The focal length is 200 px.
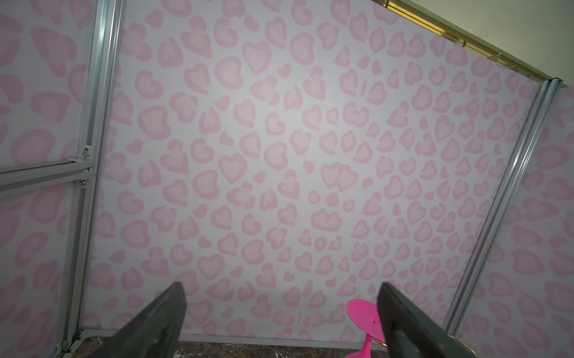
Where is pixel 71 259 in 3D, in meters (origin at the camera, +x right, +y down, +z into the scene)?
(-0.471, 0.171, 0.453)

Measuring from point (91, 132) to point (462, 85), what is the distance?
99.5cm

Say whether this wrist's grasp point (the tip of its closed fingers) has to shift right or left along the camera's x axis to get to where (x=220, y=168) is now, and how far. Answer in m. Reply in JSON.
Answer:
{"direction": "left", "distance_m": 0.150}

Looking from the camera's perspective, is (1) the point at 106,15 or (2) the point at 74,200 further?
(2) the point at 74,200

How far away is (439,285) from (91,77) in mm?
1157

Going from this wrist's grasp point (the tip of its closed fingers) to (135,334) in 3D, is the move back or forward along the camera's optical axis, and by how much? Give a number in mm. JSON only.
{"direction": "back", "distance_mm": 29}

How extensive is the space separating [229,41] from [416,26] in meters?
0.52

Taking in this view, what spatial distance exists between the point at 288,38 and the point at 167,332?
0.57 meters

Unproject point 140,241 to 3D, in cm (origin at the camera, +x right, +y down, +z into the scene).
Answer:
(-35.1, 14.8, 50.7)

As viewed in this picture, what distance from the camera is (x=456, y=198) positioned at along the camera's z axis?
0.68 meters

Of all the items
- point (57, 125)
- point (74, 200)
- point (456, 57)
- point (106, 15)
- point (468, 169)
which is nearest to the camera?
point (57, 125)

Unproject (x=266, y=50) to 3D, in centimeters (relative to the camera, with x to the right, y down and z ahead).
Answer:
(-3.2, -29.8, 49.5)

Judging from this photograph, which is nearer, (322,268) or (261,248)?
(261,248)

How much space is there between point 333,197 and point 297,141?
0.631 ft

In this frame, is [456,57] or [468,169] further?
[468,169]

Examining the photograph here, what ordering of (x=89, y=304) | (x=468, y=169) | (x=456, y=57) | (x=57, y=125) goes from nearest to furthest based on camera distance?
1. (x=57, y=125)
2. (x=89, y=304)
3. (x=456, y=57)
4. (x=468, y=169)

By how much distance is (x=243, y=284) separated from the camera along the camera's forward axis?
583 mm

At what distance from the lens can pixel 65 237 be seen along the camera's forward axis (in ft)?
1.44

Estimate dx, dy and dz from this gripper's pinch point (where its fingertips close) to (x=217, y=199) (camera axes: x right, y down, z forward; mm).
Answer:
(-163, 0, 436)

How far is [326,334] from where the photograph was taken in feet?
2.20

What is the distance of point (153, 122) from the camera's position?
470mm

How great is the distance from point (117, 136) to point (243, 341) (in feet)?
1.99

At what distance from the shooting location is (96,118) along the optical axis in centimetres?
41.8

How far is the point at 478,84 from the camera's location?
0.62 meters

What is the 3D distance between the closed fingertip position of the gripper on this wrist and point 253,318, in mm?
622

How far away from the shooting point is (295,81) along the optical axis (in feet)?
1.72

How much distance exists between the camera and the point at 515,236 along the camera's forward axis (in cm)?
65.7
